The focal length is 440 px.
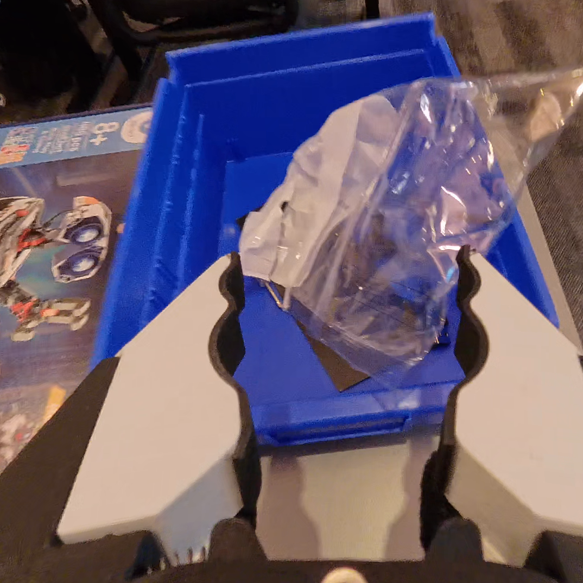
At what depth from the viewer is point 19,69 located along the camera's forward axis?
1.950 m

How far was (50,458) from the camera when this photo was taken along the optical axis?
0.074 metres

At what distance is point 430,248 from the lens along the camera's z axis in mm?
193

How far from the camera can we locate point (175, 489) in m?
0.067

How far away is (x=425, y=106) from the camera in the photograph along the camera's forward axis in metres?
0.220

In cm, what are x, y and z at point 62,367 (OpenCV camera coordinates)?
(-12.8, 4.4, 27.3)

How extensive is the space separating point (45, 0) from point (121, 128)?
6.079 ft

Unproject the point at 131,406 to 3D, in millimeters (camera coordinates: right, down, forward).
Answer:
(-27, 20, 82)

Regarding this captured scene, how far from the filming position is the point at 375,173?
225mm

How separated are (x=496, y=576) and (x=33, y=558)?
0.190 feet

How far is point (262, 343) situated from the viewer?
1.054 feet

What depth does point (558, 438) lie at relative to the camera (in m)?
0.067

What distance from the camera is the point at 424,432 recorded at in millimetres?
262

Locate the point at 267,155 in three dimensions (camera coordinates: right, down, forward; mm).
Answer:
(-18, -130, 426)
